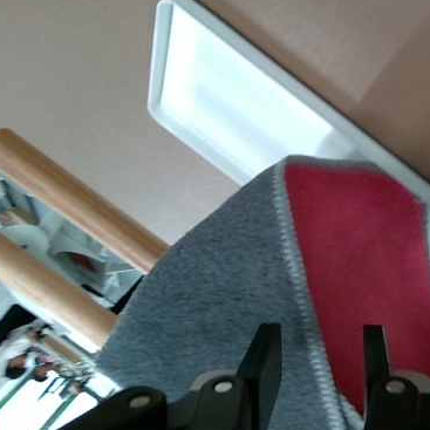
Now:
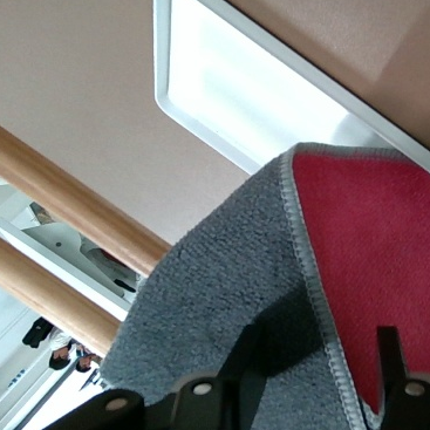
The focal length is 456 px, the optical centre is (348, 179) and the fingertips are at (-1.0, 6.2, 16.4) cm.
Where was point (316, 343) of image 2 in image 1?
[299, 338]
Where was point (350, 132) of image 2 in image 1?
[333, 146]
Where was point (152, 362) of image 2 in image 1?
[148, 352]
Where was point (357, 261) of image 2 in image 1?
[338, 264]
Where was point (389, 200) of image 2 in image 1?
[367, 209]
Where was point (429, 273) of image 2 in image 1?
[402, 276]
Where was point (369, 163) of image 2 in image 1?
[350, 175]
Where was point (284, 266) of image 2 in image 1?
[273, 267]
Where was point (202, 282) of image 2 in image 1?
[198, 279]
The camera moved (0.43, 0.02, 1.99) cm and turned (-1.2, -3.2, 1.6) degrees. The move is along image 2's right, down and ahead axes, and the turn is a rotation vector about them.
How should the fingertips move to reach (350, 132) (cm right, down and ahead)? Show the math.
Same point in image 1: (333, 146)
Lens distortion: small
With the camera's turn undone = (333, 146) rotated by (1.2, 3.2, -1.6) degrees = (357, 136)
Parallax in x = 357 − 350 = 7 px, too small to triangulate
Depth ≈ 21.5 cm
Right of the camera = (x − centre x) × depth ÷ focal length = (350 − 348) × 21.5 ÷ 456 = 0.1 cm
Down from the camera = (y − centre y) × depth ÷ focal length = (132 − 179) × 21.5 ÷ 456 = -2.2 cm
Offset = (right, down, depth) − fingertips = (0.1, -2.2, 21.5) − (-1.0, 6.2, 16.4) = (1.1, -8.4, 5.1) cm
If I closed now, would that point be between the fingertips? no
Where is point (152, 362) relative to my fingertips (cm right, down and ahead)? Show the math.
Same point in image 1: (148, 352)
Lens distortion: small
With the camera's turn undone = (148, 352) rotated by (1.2, 3.2, -1.6) degrees = (184, 342)
Parallax in x = 184 − 152 = 32 px
Pixels from centre = 184 − 348 = -164 px
Depth = (focal length × move right − pixels from centre × move ahead) ÷ parallax = (456 × 0.43 − (-164) × 1.99) ÷ 32 = (196.08 − (-326.36)) ÷ 32 = 522.44 ÷ 32 = 16.3 cm
Right of the camera = (x − centre x) × depth ÷ focal length = (152 − 348) × 16.3 ÷ 456 = -7.0 cm
Down from the camera = (y − centre y) × depth ÷ focal length = (362 − 179) × 16.3 ÷ 456 = 6.5 cm
Offset = (right, down, depth) − fingertips = (-7.0, 6.5, 16.3) − (-1.0, 6.2, 16.4) = (-6.0, 0.3, -0.1) cm
If I closed now, would that point be between the fingertips? no
